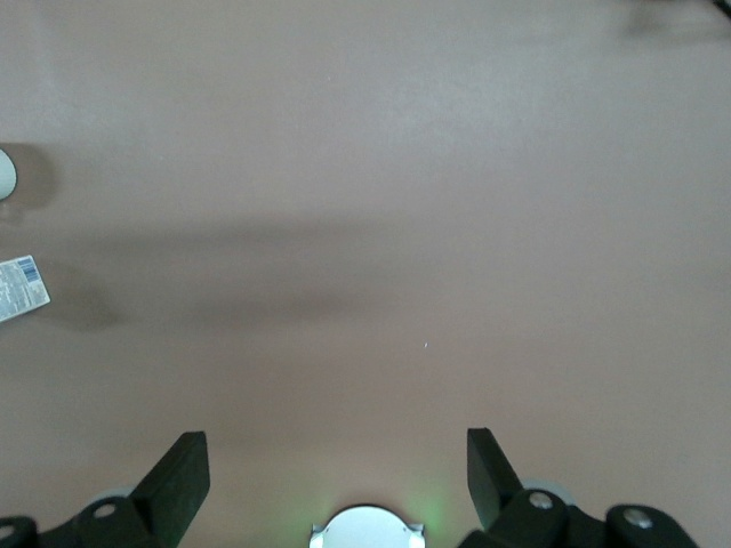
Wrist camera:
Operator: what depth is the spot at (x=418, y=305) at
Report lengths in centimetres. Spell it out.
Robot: sixty-two centimetres
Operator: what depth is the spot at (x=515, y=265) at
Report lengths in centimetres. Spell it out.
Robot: sixty centimetres
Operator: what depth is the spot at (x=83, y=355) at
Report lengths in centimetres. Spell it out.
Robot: sixty-six centimetres
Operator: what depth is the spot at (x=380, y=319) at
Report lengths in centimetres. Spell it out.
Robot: sixty-three centimetres
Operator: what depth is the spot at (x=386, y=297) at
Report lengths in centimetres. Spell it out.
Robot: sixty-two centimetres
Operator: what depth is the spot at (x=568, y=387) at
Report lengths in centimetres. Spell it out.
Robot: sixty-four centimetres
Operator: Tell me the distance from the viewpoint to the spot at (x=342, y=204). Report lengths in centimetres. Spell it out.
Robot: fifty-eight centimetres
